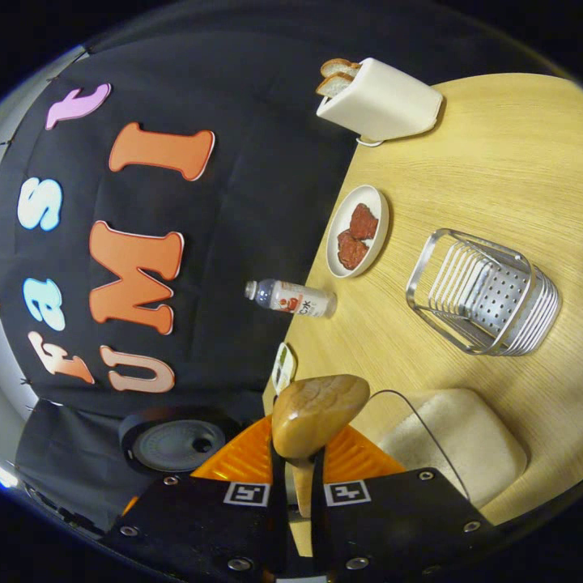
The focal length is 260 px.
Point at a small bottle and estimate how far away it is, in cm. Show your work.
Pixel: (282, 296)
Edges: (245, 288), (335, 307)
Size in pixels = √((335 − 245)² + (307 − 288)²) = 92 px
Physical size ≈ 17.9 cm
Distance from the camera = focal length × physical size ÷ size in pixels = 260 × 17.9 ÷ 92 = 50.6 cm
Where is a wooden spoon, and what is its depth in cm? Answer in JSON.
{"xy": [319, 403], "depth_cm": 8.5}
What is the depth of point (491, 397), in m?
0.171
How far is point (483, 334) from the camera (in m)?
0.188
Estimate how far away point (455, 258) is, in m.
0.248
